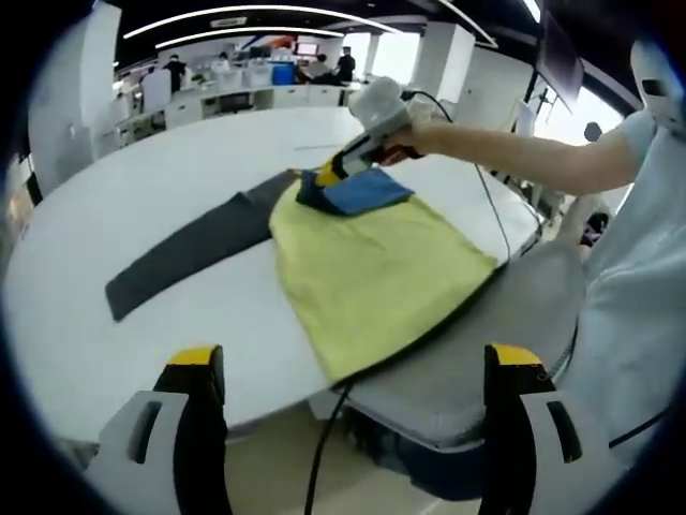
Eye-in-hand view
viewer distance to the point at (337,156) - 34.0 centimeters
depth reading for the point at (253,354) - 21.9 centimeters
range the point at (162,294) to the point at (327,77) - 296.1 centimeters
closer one (the point at (271,276), the point at (185,347)) - the point at (185,347)
the point at (185,347)–the point at (337,156) distance - 34.7 centimeters
camera distance difference the point at (327,77) vs the point at (162,294) - 196.3 centimeters
the point at (403,271) depth from viewpoint - 34.3 centimeters
